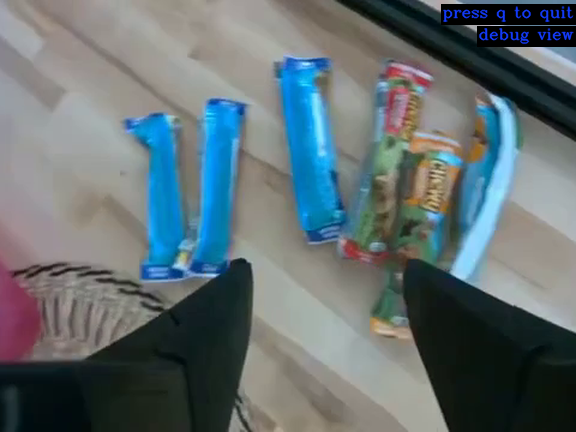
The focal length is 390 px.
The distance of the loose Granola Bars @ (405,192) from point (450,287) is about 16.5 cm.
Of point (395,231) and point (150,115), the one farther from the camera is point (150,115).
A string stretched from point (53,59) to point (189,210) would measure 20.2 cm.
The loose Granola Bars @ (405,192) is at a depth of 24.4 cm.
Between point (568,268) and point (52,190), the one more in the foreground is point (568,268).
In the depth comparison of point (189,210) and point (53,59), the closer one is point (189,210).
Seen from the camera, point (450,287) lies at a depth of 8.6 cm.
